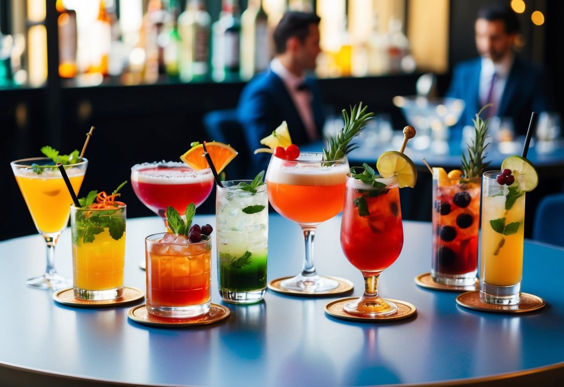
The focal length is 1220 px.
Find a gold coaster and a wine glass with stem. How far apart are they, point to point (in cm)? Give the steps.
Gold coaster: at (177, 322), depth ~ 131.2 cm
Wine glass with stem: at (371, 238), depth ~ 133.1 cm
Offset in the image plane ~ 22.9 cm
Depth offset = 133.1 - 131.2 = 1.9 cm
Total distance = sqrt(offset in the image plane**2 + depth offset**2) = sqrt(22.9**2 + 1.9**2) = 23.0 cm
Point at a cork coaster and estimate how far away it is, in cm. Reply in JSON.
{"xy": [491, 307], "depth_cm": 137.6}
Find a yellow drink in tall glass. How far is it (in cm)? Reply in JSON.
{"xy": [501, 240], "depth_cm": 137.9}
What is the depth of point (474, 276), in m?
1.49
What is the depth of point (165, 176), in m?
1.56
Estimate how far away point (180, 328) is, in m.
1.30
